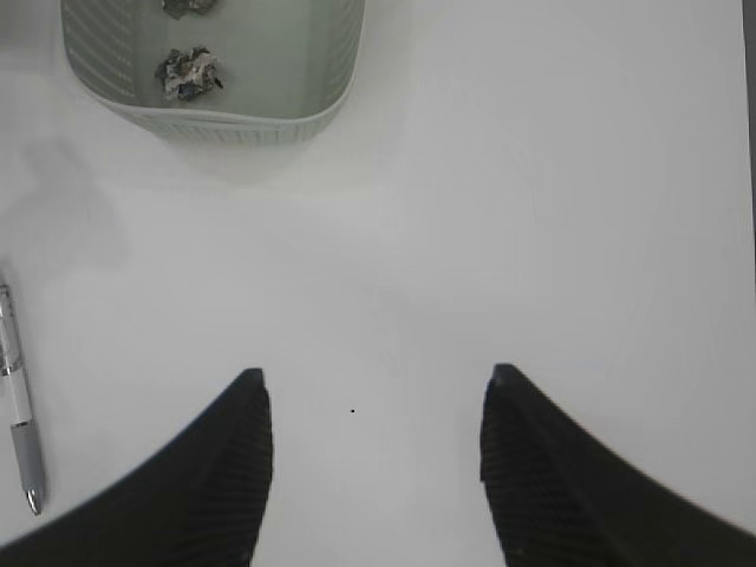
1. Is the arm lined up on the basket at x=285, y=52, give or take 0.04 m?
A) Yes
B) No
B) No
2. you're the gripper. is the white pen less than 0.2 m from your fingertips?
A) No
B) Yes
A) No
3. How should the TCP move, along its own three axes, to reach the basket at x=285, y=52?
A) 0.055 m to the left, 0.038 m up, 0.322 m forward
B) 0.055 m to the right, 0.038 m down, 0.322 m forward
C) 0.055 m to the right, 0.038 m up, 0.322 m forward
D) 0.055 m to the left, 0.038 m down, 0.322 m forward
A) 0.055 m to the left, 0.038 m up, 0.322 m forward
